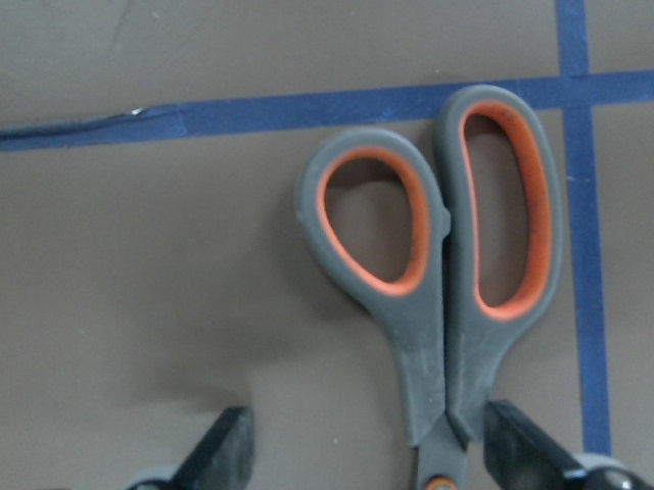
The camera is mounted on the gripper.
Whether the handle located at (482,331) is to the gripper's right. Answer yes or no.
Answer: Yes
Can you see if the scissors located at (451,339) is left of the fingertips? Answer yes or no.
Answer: No
